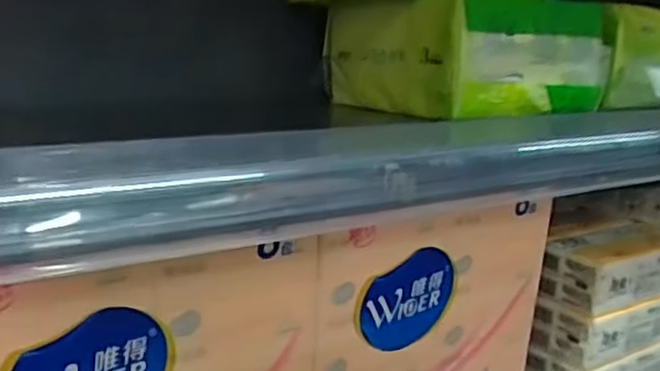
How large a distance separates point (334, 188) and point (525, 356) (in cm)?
36.8

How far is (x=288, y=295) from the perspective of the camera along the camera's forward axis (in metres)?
0.48

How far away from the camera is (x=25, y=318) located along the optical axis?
0.37 meters

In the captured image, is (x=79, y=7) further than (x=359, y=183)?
Yes

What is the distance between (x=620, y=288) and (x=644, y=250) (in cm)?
5.4

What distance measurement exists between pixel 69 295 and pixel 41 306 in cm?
1.6

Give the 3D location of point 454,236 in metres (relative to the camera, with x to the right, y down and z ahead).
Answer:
(0.101, 0.042, 0.560)

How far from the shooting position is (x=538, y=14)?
2.001 feet

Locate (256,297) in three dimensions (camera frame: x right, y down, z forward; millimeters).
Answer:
(-50, 77, 461)

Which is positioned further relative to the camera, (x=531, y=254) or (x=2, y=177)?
(x=531, y=254)

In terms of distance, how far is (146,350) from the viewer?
1.367ft

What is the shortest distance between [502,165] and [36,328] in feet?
1.00

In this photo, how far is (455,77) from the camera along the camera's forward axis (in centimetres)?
56.6

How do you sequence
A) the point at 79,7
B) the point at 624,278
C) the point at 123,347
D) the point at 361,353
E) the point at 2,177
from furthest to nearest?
the point at 79,7, the point at 624,278, the point at 361,353, the point at 123,347, the point at 2,177

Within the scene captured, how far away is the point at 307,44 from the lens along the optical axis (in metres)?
0.76

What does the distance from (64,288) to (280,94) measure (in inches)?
16.58

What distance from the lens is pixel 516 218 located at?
59.8 cm

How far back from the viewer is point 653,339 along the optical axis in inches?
28.16

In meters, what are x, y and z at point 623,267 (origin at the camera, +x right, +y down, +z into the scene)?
(0.274, 0.077, 0.648)

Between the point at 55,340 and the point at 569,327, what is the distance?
0.48 meters

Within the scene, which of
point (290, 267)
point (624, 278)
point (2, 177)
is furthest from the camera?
point (624, 278)

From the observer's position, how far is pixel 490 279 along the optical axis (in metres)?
0.60

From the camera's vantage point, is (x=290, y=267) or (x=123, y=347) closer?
(x=123, y=347)
